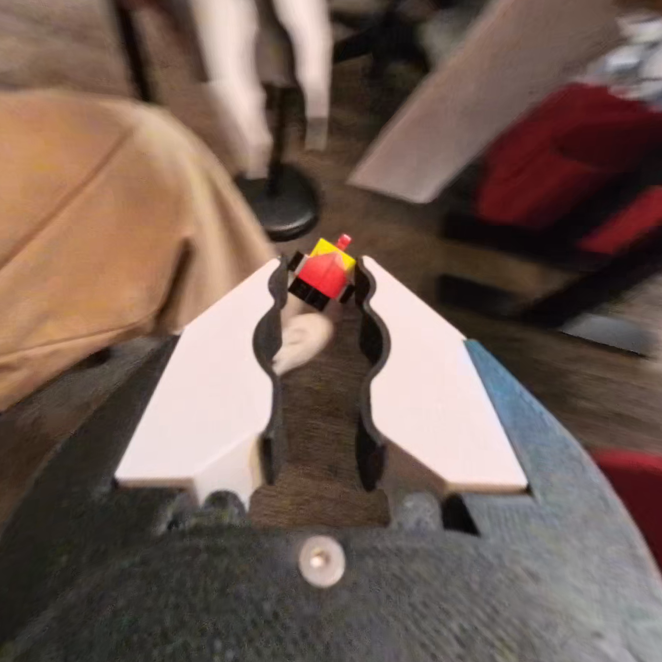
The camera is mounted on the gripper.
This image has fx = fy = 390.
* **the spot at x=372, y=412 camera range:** 0.077m.
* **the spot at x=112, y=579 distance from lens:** 0.051m.
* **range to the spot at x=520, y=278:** 1.025m.
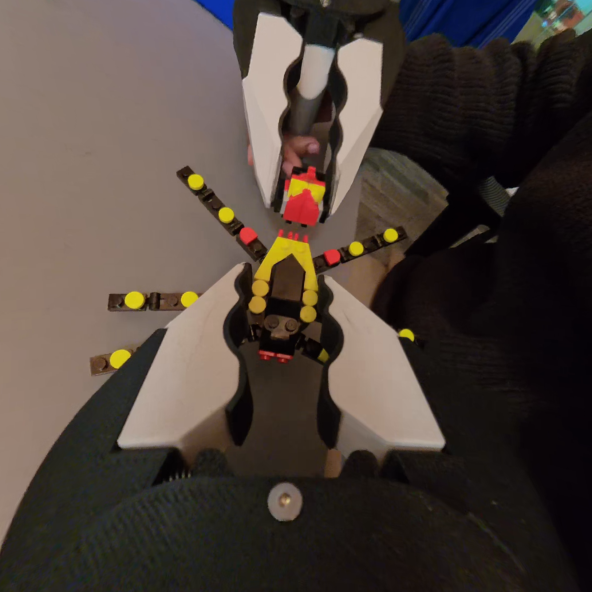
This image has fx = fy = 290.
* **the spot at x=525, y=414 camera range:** 0.173m.
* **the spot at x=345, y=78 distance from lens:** 0.157m.
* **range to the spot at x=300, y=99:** 0.196m.
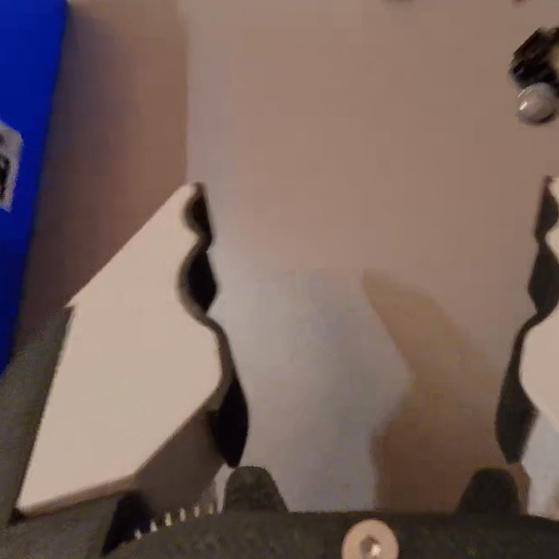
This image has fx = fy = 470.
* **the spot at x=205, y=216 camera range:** 0.131m.
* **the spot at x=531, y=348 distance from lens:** 0.073m.
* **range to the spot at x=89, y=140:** 0.263m.
